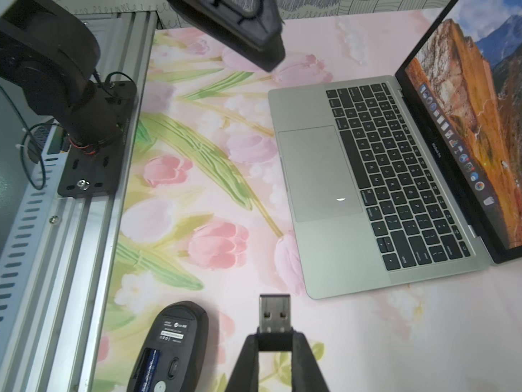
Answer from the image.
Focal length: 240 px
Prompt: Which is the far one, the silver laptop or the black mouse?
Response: silver laptop

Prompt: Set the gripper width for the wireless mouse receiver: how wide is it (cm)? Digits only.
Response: 1.2

